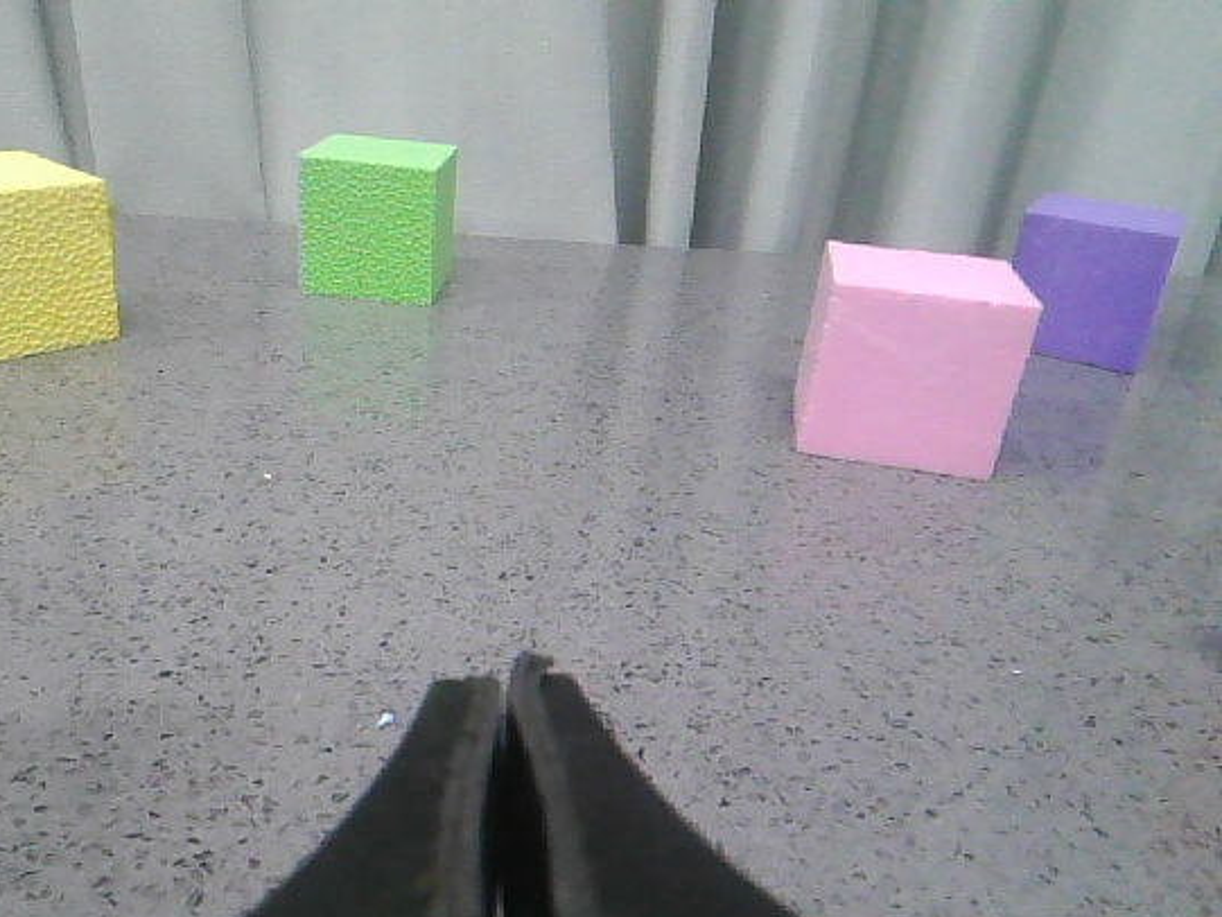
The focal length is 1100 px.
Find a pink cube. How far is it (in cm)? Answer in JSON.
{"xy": [918, 339], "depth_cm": 35.1}
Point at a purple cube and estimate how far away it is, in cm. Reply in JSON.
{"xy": [1094, 258], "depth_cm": 47.0}
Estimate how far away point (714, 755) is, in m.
0.231
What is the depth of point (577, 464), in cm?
35.5
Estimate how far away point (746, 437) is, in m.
0.386
